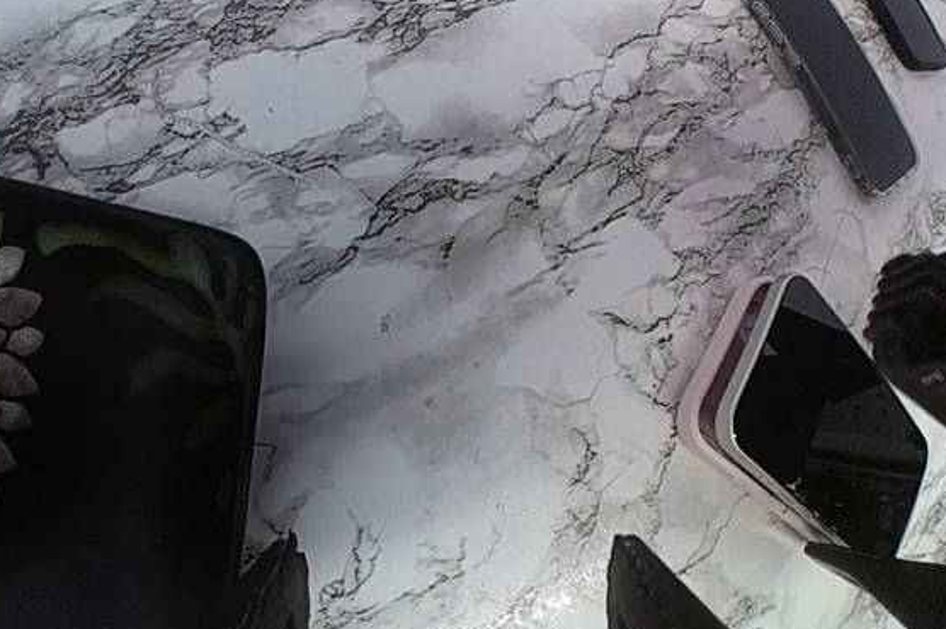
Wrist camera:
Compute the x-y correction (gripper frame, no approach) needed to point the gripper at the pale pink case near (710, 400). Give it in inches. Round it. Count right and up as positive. 3, -1
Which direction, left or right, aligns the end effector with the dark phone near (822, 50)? right
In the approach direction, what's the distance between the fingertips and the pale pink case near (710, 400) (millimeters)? 77
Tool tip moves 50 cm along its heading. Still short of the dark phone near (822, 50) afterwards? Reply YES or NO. NO
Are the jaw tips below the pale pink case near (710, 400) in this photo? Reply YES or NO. YES
